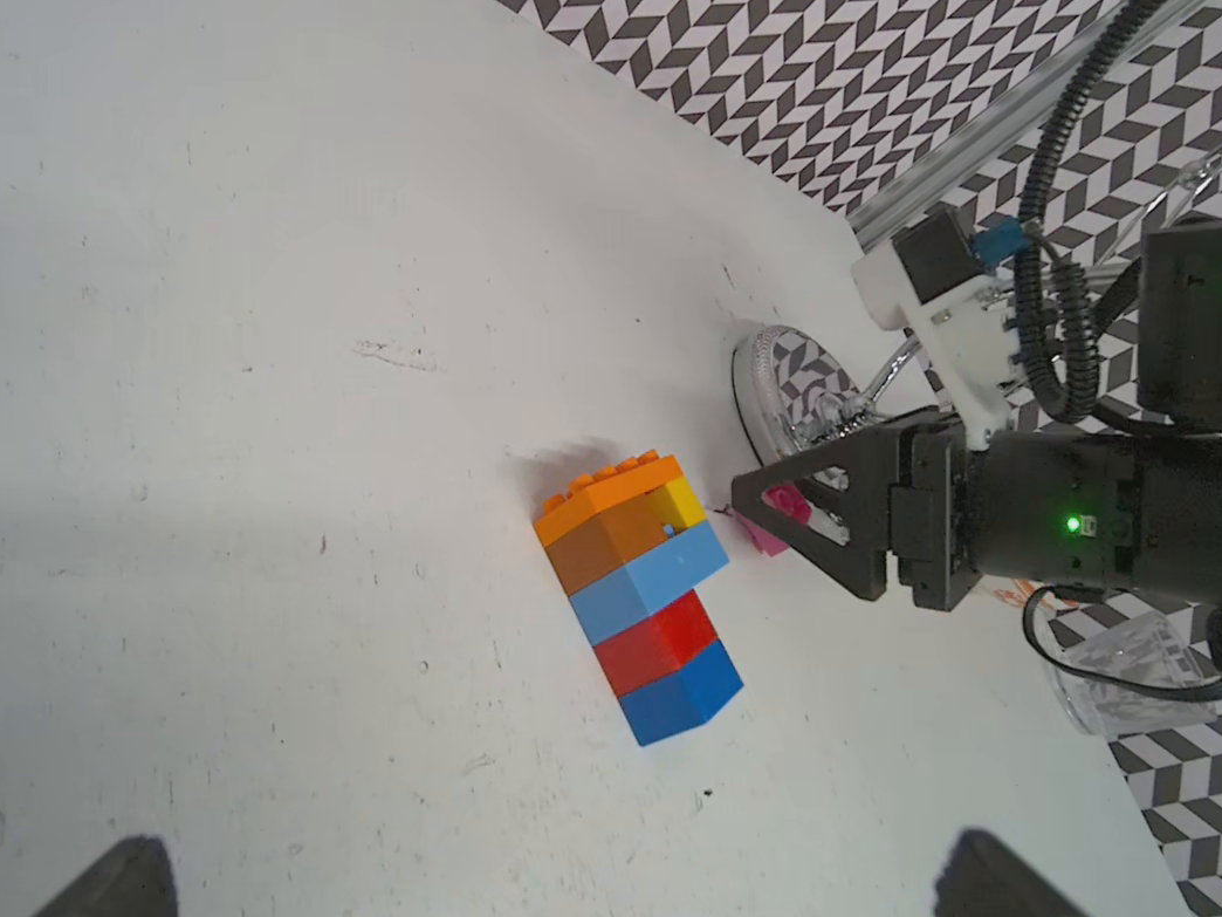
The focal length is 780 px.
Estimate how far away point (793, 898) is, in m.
0.304
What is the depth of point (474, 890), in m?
0.223
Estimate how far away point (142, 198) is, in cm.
26.0
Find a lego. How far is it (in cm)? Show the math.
Location: (653, 650)
Opposite edges: (606, 675), (707, 617)
Size in pixels = sqrt((707 - 606)^2 + (675 - 617)^2) = 116 px
Physical size ≈ 4.3 cm
Depth = focal length * physical size / size in pixels = 780 * 4.3 / 116 = 28.9 cm
